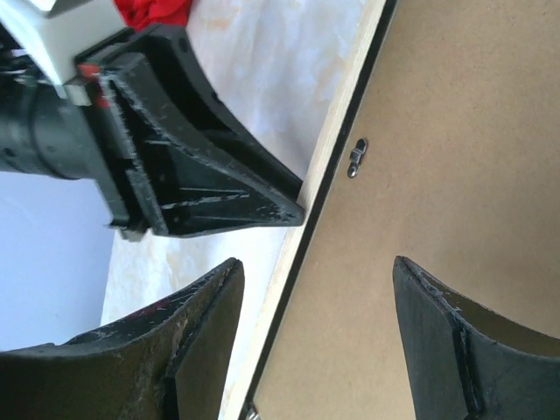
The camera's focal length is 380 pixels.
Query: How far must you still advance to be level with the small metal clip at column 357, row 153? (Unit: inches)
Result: Roughly 3.5 inches.
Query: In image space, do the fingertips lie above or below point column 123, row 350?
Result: Above.
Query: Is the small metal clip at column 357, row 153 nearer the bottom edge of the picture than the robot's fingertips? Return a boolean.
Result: False.
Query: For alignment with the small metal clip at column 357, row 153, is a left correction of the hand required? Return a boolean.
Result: False
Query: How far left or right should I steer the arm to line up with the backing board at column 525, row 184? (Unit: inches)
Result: 3.4 inches to the right.
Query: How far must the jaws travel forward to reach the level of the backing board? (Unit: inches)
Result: 1.2 inches.
